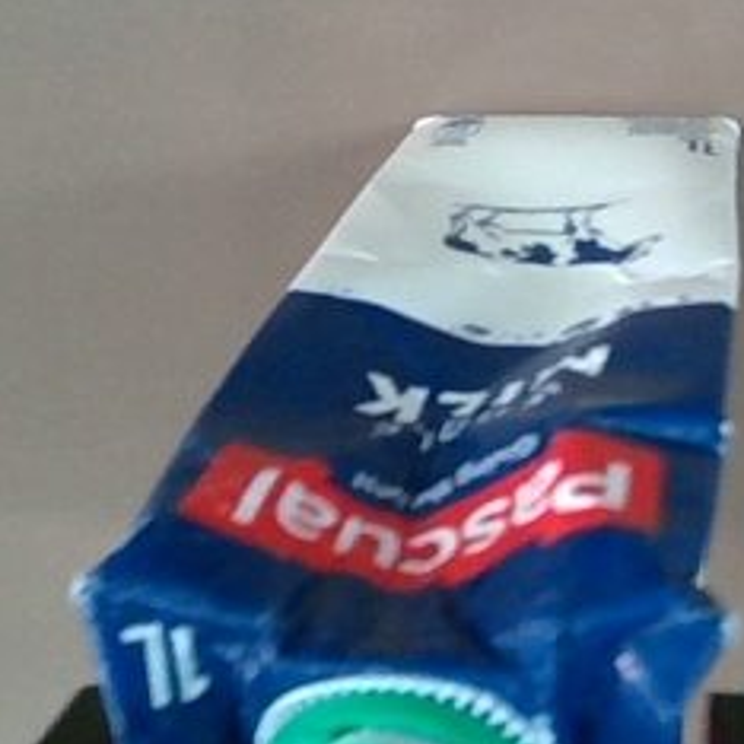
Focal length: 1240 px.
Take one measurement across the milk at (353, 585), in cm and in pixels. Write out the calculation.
True size ≈ 5.9 cm
Endpoints: (81, 585), (701, 585)
Size in pixels = 701 − 81 = 620 px
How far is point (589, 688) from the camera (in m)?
0.11
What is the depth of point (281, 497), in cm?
13.5
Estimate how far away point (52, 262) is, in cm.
31.3
